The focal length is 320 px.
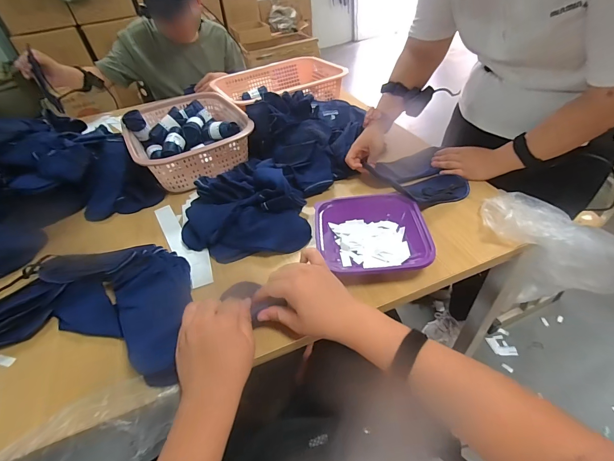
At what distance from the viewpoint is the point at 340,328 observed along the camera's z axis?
0.405 m

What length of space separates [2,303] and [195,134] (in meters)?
0.555

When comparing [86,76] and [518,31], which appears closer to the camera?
[518,31]

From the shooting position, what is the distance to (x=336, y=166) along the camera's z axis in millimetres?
757

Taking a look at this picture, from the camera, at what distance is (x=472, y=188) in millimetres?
675

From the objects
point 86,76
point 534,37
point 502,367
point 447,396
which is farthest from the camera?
point 86,76

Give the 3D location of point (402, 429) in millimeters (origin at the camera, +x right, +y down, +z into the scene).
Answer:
(147, 305, 490)

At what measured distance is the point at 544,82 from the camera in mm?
593

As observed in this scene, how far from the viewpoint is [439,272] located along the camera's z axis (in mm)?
523

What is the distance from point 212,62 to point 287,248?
51.88 inches

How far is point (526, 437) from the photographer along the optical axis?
317mm

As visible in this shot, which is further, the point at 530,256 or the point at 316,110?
the point at 316,110

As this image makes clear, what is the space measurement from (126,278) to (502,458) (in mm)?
557

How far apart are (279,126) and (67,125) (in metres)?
0.617

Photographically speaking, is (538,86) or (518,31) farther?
(538,86)

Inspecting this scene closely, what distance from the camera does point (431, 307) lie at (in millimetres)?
1397

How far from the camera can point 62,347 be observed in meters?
0.528

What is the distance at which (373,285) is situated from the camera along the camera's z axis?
508mm

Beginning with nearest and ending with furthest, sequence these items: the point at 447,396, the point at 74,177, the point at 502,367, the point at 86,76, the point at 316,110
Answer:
the point at 447,396 → the point at 74,177 → the point at 316,110 → the point at 502,367 → the point at 86,76

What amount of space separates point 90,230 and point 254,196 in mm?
443

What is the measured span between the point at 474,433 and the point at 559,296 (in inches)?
48.96

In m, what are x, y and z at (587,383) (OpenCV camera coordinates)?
(0.971, 0.528, 1.097)

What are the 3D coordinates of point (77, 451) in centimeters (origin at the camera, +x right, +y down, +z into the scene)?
(-31.3, 30.1, 44.3)
